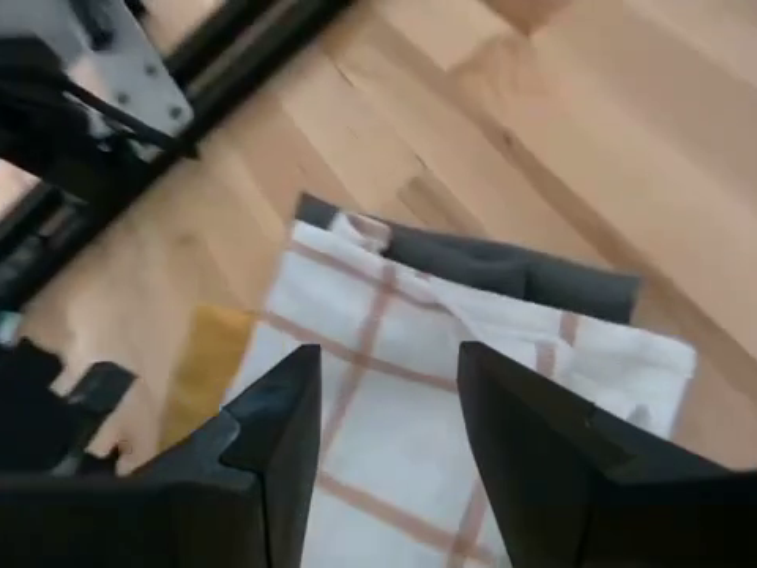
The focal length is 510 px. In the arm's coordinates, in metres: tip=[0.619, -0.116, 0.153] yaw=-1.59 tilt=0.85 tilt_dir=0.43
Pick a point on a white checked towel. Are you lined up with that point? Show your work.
White checked towel: at (409, 412)
Going straight down, the gripper lands at: (508, 432)
Error right in the picture ≈ -0.032 m
Error up in the picture ≈ 0.005 m
Picture right, in the arm's axes = (cos(yaw), sin(yaw)) = (cos(-1.59), sin(-1.59)) = (-0.019, -1.000)
Picture up, in the arm's axes = (-sin(yaw), cos(yaw)) = (1.000, -0.019)
Move = error right · picture right + error up · picture up = -0.032 · (-0.019, -1.000) + 0.005 · (1.000, -0.019) = (0.006, 0.032) m
New position = tip + move = (0.619, -0.116) + (0.006, 0.032) = (0.625, -0.084) m
Distance to move = √(0.006² + 0.032²) = 0.033 m
Lined up (within 0.02 m)? 0.033 ≥ 0.02, so no
